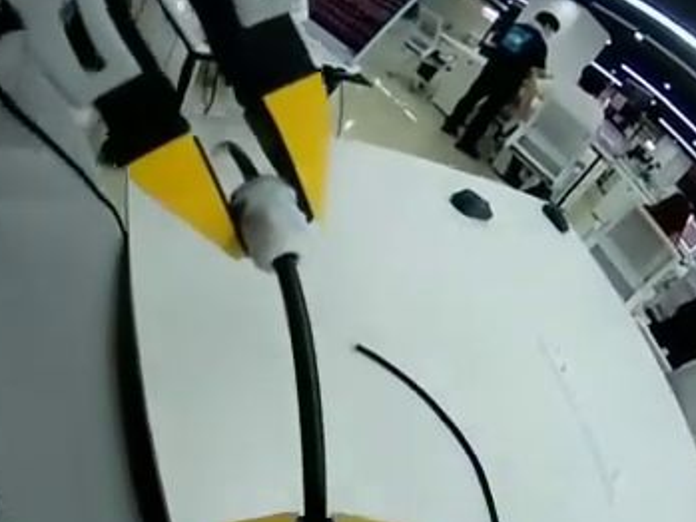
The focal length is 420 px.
I need to know which is nearer the camera, pixel column 523, row 82 or pixel column 290, row 377. Use a full sentence.
Answer: Looking at pixel column 523, row 82 and pixel column 290, row 377, what sits nearer the lens is pixel column 290, row 377.
Is pixel column 202, row 513 in front of pixel column 236, row 271, as seen from the camera? (Y/N)
Answer: Y
i need the depth for pixel column 491, row 106
[metres] Use a full sentence.
Answer: The range from the camera to pixel column 491, row 106 is 3.269m.
How far apart are pixel column 523, row 82 and pixel column 240, row 2 in real space, point to point (metres)? Use a full sentence.
Answer: The actual distance between pixel column 523, row 82 and pixel column 240, row 2 is close to 3.560m.
Which of the two, pixel column 573, row 20 or pixel column 240, row 2, is further from the camera? Use a full sentence.
Answer: Comparing pixel column 240, row 2 and pixel column 573, row 20, the more distant object is pixel column 573, row 20.
